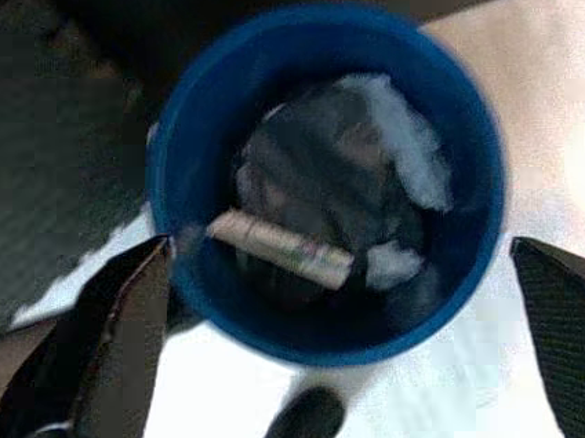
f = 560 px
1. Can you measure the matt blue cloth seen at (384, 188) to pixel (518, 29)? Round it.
I can't see the matt blue cloth here.
2. Using depth, how far is pixel (215, 398) from pixel (537, 99)? Round it.
53 centimetres
3. Does the photo show a bucket? True or false?
true
